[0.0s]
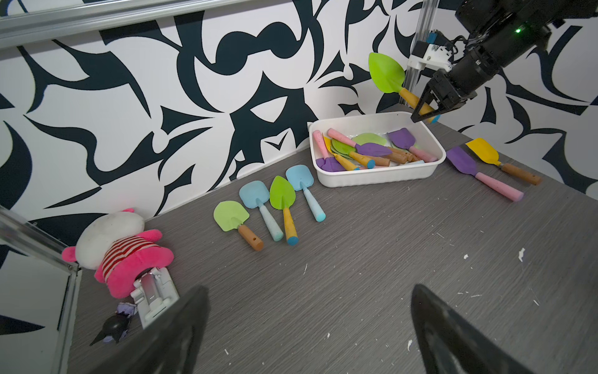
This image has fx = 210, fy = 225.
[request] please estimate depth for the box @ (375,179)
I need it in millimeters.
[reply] 569
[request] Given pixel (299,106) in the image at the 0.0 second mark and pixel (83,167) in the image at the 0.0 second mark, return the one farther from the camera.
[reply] pixel (299,106) in the image at the 0.0 second mark
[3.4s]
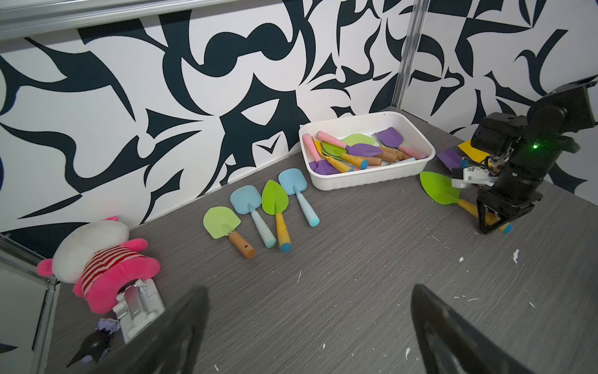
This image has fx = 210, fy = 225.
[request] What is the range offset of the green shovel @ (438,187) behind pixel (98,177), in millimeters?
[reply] 104
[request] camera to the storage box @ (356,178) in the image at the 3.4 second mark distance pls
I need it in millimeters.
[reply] 538
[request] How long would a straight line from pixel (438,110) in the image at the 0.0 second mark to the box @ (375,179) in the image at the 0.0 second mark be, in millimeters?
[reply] 213
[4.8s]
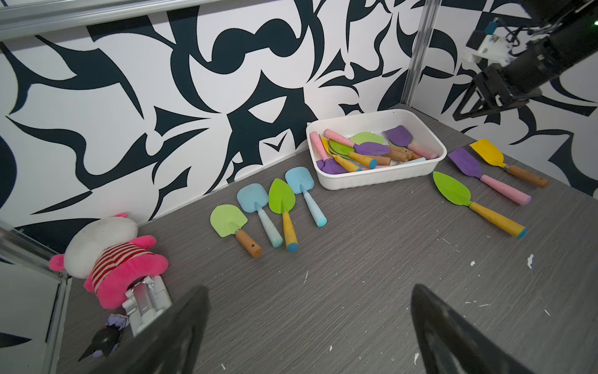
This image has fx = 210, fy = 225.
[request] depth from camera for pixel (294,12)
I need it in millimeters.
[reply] 490
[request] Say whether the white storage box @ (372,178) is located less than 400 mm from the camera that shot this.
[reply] No
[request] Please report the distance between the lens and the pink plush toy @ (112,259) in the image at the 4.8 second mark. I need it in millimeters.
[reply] 385
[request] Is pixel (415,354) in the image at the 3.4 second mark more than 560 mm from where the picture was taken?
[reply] No
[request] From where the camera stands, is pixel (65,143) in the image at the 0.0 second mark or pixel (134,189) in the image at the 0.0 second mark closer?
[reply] pixel (65,143) in the image at the 0.0 second mark
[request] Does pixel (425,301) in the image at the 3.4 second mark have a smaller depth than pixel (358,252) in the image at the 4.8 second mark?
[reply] Yes
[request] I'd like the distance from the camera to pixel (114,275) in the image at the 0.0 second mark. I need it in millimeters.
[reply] 388
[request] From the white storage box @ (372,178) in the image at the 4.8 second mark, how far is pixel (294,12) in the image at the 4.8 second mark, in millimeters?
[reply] 418
